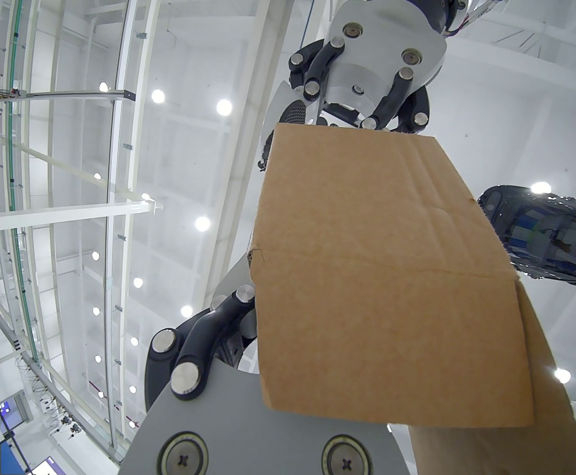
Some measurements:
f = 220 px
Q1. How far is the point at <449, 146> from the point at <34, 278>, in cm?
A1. 813.7 cm

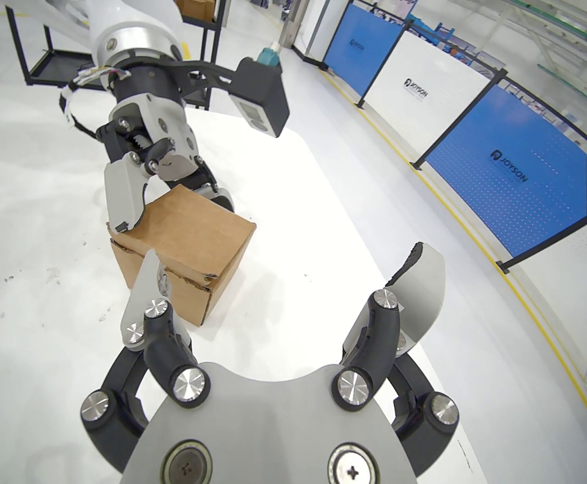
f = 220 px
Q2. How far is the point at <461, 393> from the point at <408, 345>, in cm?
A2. 153.4 cm

